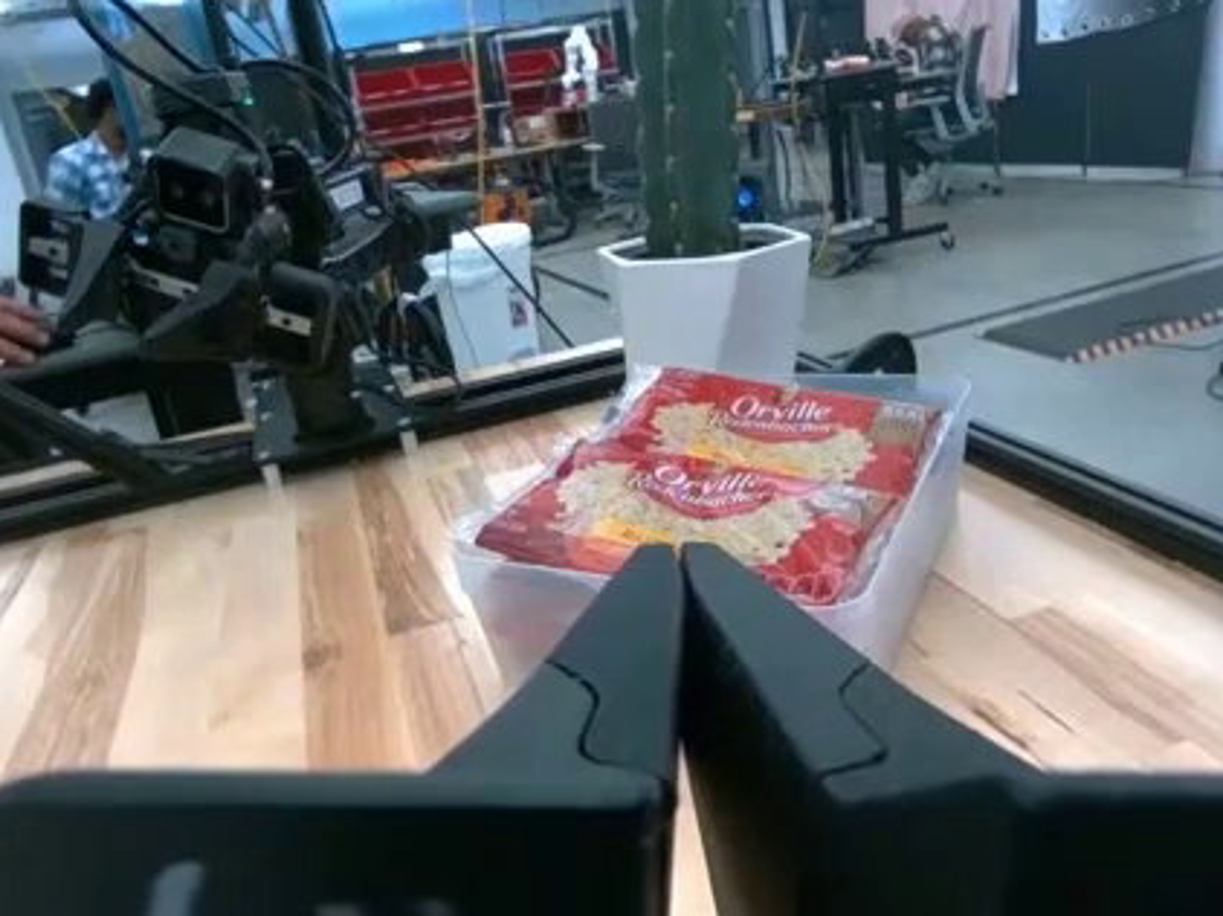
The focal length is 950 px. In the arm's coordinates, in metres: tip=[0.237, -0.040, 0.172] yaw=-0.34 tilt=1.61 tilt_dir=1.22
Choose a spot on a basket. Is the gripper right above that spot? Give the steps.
Basket: pixel (534, 607)
Spot straight below the gripper: below the picture
Gap right in the picture: about -0.053 m
Gap up in the picture: about 0.259 m
Picture right, in the arm's axes = (cos(yaw), sin(yaw)) = (cos(-0.34), sin(-0.34)) = (0.943, -0.333)
Picture up, in the arm's axes = (-sin(yaw), cos(yaw)) = (0.333, 0.943)
Move = gap right * picture right + gap up * picture up = -0.053 * (0.943, -0.333) + 0.259 * (0.333, 0.943) = (0.036, 0.262) m
Target = tip + move = (0.237, -0.040) + (0.036, 0.262) = (0.273, 0.222) m
Distance to move = sqrt(0.036^2 + 0.262^2) = 0.264 m
Lined up (within 0.02 m)? 0.264 >= 0.02, so no
